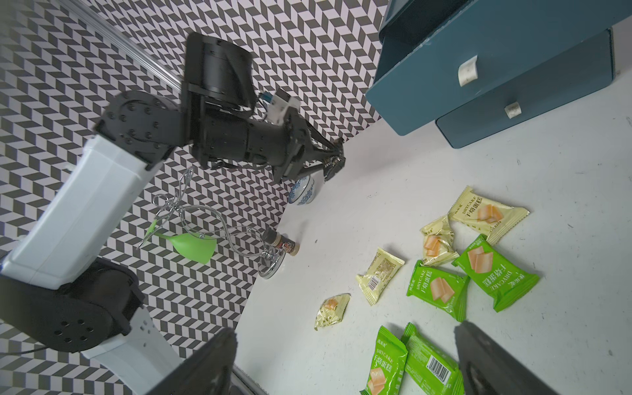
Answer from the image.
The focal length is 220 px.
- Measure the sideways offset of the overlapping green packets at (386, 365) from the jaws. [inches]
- right: 2.7in
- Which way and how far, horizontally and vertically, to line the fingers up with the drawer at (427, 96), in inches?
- right: 3.7in, up: 3.1in
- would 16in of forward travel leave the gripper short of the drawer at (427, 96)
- no
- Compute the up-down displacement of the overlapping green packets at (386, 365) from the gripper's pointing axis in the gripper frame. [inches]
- down: 7.8in
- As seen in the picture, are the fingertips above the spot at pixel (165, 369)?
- yes
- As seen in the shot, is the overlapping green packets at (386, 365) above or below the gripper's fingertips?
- below
